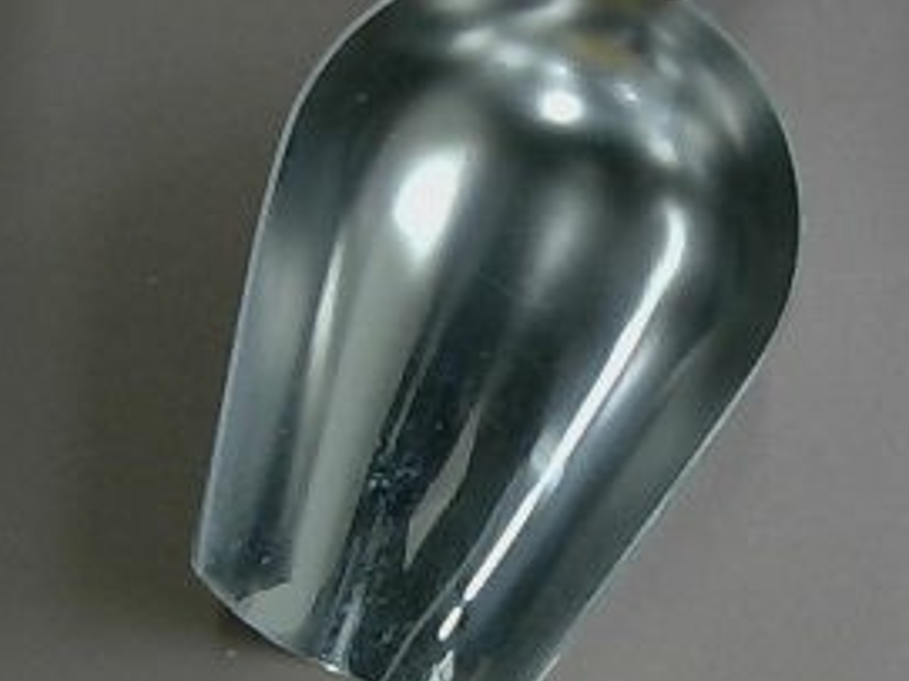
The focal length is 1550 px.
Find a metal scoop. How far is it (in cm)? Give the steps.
Location: (524, 253)
Endpoints: (324, 63), (794, 189)
Size in the image = √((794 - 324)² + (189 - 63)²) = 487 px
Physical size ≈ 9.0 cm
Depth = focal length · physical size / size in the image = 1550 · 9.0 / 487 = 28.6 cm
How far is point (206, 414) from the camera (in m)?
0.318
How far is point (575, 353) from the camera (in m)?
0.295
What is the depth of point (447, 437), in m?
0.296
